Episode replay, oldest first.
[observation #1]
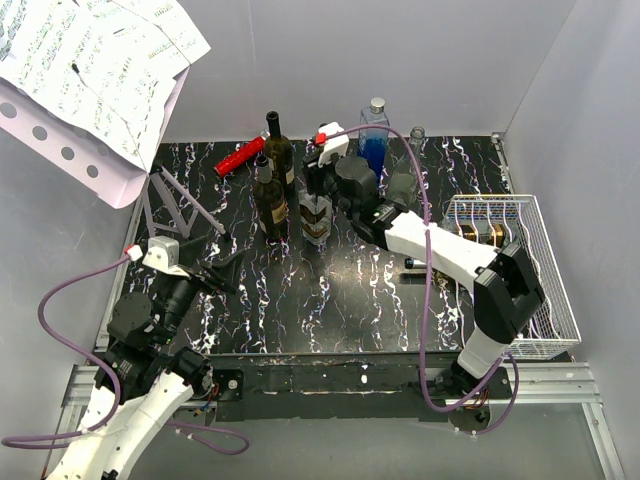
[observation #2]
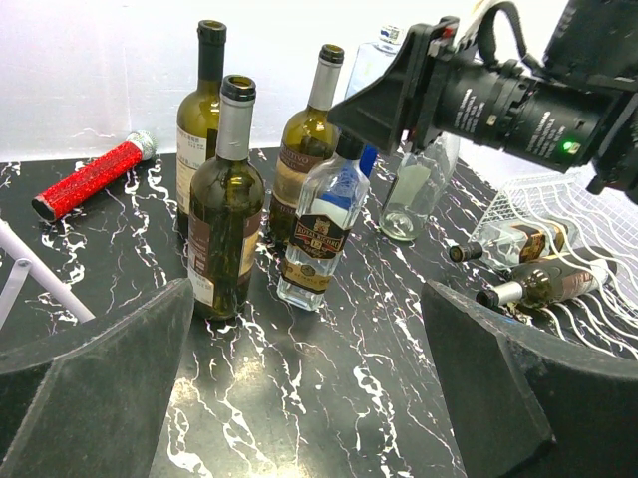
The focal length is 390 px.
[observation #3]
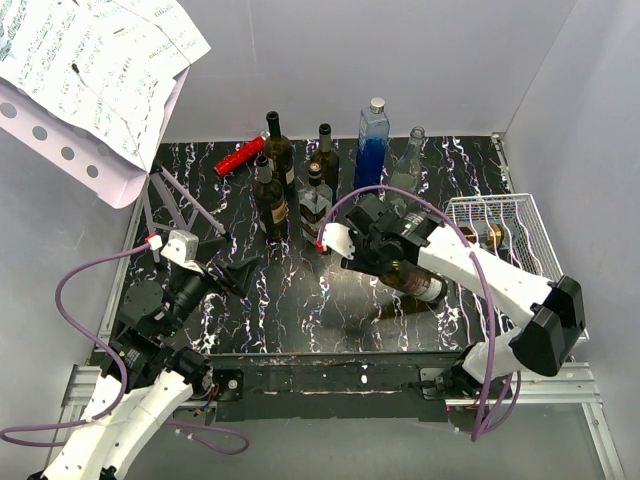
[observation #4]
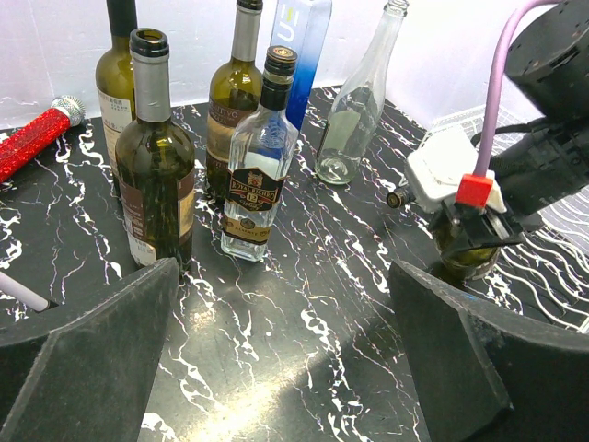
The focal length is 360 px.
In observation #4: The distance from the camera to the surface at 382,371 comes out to 440 millimetres.
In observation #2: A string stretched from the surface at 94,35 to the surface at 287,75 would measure 324 millimetres.
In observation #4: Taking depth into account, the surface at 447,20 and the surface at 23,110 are 866 millimetres apart.
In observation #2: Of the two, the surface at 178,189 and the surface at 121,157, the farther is the surface at 121,157.
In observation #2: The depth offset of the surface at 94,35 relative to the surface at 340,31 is -165 millimetres.
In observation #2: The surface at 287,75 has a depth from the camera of 738 millimetres.
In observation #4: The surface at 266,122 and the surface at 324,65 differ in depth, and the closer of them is the surface at 266,122.
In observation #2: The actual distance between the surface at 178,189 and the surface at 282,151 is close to 151 millimetres.
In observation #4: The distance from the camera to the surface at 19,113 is 592 millimetres.
